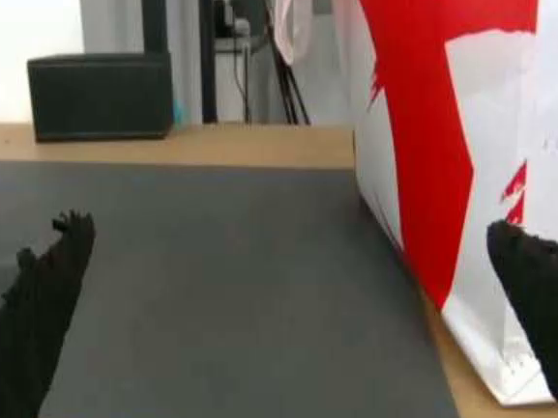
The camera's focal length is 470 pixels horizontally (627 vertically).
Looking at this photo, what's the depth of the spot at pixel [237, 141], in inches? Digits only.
28.1
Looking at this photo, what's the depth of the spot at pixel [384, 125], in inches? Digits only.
10.9
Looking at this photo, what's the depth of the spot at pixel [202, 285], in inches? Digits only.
13.1
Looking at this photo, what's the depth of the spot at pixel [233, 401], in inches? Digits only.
9.2
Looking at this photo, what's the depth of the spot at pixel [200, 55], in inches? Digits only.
59.2
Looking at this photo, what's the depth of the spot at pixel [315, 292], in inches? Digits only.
12.8
